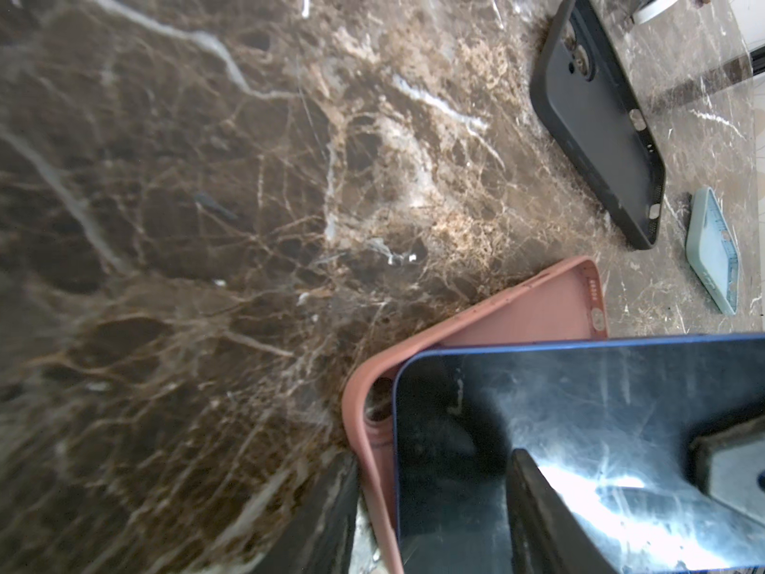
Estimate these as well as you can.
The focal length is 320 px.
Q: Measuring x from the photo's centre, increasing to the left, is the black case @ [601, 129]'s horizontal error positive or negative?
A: Negative.
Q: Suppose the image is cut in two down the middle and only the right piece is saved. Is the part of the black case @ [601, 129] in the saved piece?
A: Yes.
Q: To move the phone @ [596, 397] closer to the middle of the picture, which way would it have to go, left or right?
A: Left.
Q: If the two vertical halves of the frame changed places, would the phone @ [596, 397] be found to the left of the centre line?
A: Yes.
